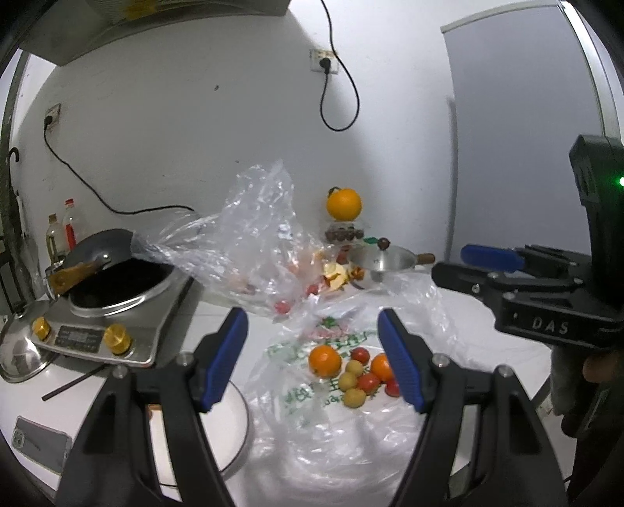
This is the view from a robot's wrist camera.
> Range to the spot at pixel (323, 399)?
[a] 48.8 cm
[b] 25.7 cm
b
> Figure out whether the spot at pixel (147, 314) or the spot at pixel (192, 180) is nearer the camera.
[a] the spot at pixel (192, 180)
[b] the spot at pixel (147, 314)
b
> Estimate the distance between the camera and the spot at pixel (213, 272).
[a] 62.8 cm
[b] 44.5 cm
b
> the spot at pixel (345, 117) further than 35 cm from cam
[a] Yes
[b] No
a
> Determine the distance from the spot at pixel (447, 382) to the spot at pixel (222, 101).
[a] 75.1 cm
[b] 38.0 cm
a
> From where the camera stands, is the spot at pixel (447, 382) or the spot at pixel (222, 101) closer?
[a] the spot at pixel (447, 382)
[b] the spot at pixel (222, 101)
a
